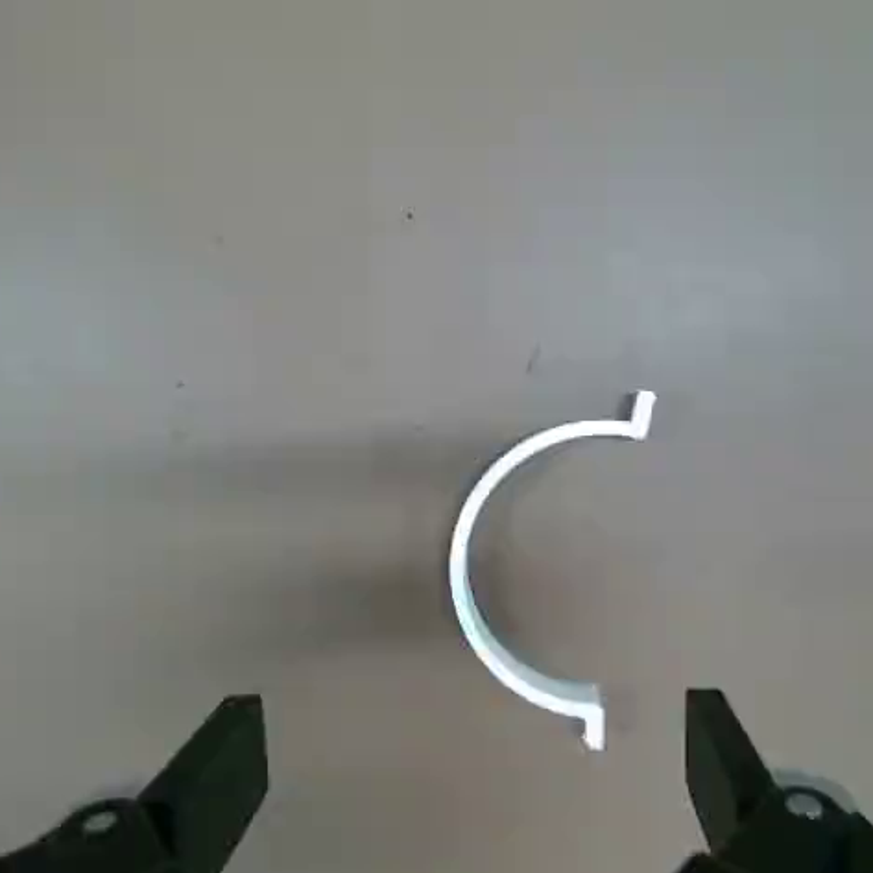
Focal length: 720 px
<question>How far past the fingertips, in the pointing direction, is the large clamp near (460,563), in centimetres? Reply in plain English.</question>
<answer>The approach-axis offset between the TCP and the large clamp near (460,563) is 22.1 centimetres.</answer>
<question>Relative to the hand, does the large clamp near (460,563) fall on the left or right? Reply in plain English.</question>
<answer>The side of the gripper that the large clamp near (460,563) is on is the left.</answer>
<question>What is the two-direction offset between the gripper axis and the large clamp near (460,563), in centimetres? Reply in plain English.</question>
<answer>In gripper coordinates, pointing the fingers straight at the large clamp near (460,563) calls for a shift of 2.4 centimetres left and 3.4 centimetres down.</answer>
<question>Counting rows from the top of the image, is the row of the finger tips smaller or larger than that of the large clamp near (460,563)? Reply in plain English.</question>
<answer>The row number is larger for the finger tips.</answer>
